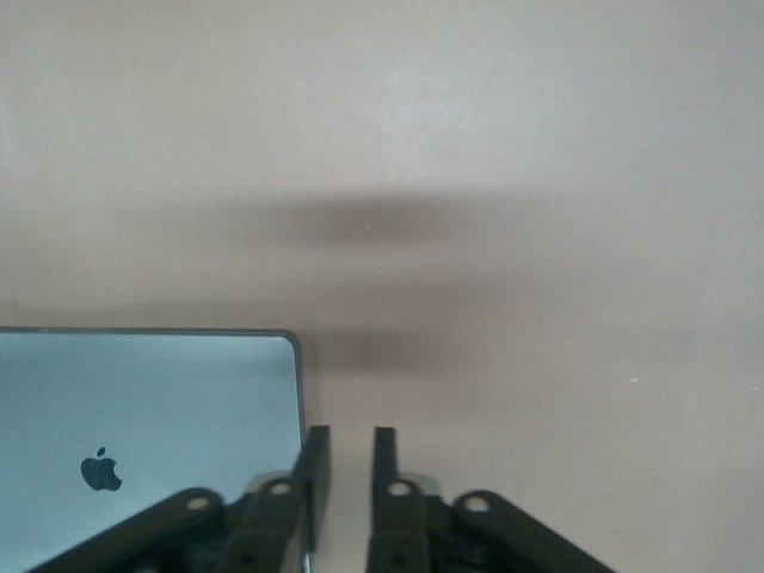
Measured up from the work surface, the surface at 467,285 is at 0.0 inches.
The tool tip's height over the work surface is 5.9 inches.
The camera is 11.5 inches above the work surface.
